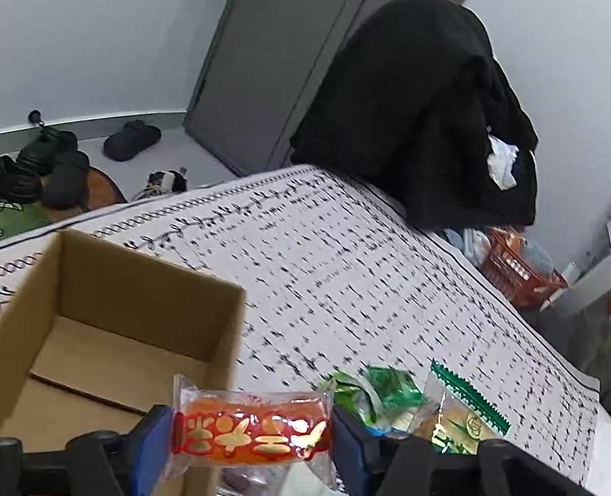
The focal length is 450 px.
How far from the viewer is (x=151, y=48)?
4.579ft

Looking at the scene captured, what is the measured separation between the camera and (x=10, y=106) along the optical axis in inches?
43.92

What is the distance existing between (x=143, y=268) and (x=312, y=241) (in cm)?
30.5

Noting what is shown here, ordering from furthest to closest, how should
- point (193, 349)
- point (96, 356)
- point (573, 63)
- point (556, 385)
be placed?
1. point (573, 63)
2. point (556, 385)
3. point (193, 349)
4. point (96, 356)

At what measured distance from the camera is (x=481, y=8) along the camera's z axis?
40.39 inches

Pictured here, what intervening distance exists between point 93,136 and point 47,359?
4.371 ft

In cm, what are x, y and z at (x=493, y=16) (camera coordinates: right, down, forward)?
(50.9, -62.3, 101.3)

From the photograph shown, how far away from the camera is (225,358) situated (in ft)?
0.998

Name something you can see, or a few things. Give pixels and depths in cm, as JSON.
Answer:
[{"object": "orange snack packet", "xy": [253, 431], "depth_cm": 12.5}, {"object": "open cardboard box", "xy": [110, 340], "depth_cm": 35.5}, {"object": "black coat", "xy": [426, 109], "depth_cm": 68.6}]

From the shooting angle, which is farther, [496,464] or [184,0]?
[184,0]

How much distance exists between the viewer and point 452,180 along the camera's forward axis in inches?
30.31

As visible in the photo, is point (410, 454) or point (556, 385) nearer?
point (410, 454)

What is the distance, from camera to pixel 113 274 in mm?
330

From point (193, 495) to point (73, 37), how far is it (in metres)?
1.355

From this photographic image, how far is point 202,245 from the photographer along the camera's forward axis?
509 millimetres

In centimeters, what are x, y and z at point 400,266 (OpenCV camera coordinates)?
(13.8, 2.5, 64.6)

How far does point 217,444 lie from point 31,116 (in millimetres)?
1430

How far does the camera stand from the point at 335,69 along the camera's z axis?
869 millimetres
